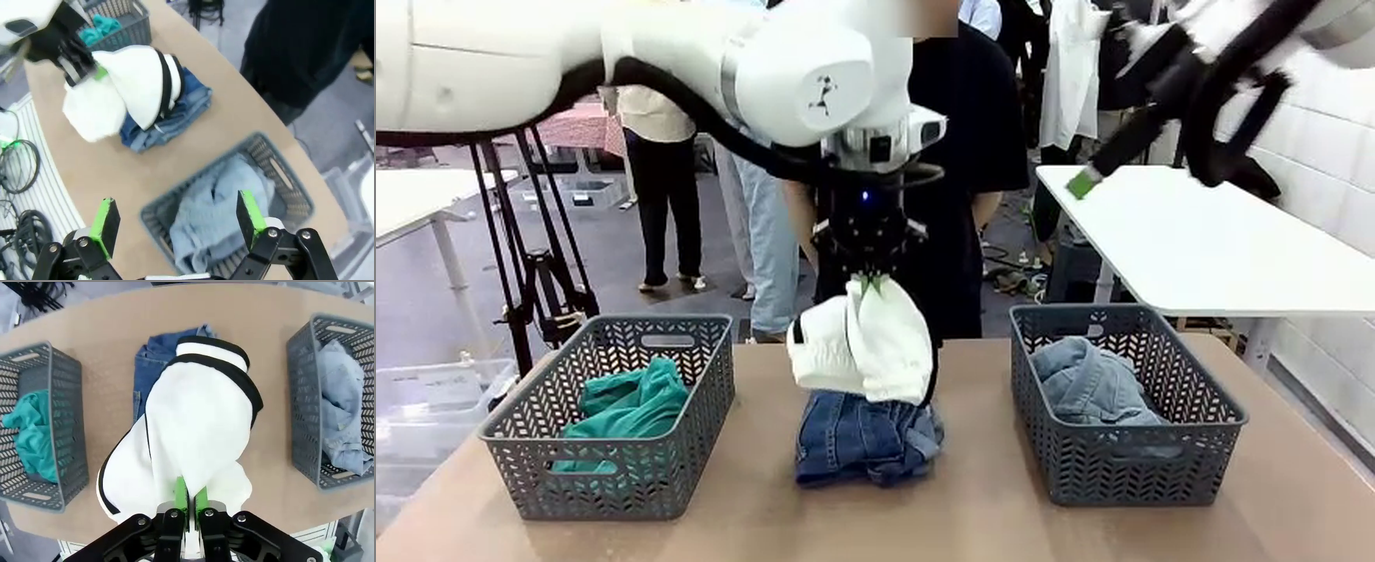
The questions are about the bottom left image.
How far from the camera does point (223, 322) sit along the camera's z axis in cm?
39.4

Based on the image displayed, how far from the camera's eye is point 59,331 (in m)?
0.402

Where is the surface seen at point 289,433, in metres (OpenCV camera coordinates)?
(0.217, 0.024, 0.412)

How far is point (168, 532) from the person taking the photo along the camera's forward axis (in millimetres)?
88

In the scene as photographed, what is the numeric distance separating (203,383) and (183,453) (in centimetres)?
5.4

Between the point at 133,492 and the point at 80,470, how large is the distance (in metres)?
0.296

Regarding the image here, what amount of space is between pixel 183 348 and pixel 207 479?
0.123 meters

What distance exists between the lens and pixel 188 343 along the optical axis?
7.64 inches

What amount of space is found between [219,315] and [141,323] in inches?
6.34

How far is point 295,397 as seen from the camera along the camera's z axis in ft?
1.248

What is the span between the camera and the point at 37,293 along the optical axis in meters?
1.169

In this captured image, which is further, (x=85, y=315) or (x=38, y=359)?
(x=85, y=315)

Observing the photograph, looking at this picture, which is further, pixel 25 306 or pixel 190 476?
pixel 25 306

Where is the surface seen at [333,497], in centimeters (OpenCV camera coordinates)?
(37.6, 19.2, 42.2)

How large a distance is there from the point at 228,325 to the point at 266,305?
0.343 ft

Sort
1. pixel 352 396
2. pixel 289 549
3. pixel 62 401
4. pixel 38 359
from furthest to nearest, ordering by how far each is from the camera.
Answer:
pixel 38 359 → pixel 62 401 → pixel 352 396 → pixel 289 549

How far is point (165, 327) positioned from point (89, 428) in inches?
10.42

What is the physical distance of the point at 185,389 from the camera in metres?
0.154

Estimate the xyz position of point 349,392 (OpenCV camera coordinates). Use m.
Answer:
(0.271, -0.050, 0.276)

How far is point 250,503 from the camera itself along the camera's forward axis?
1.399 ft

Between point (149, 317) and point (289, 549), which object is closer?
point (289, 549)

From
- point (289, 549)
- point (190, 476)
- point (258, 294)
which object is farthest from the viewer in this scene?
point (258, 294)

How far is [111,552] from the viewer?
7.7 centimetres
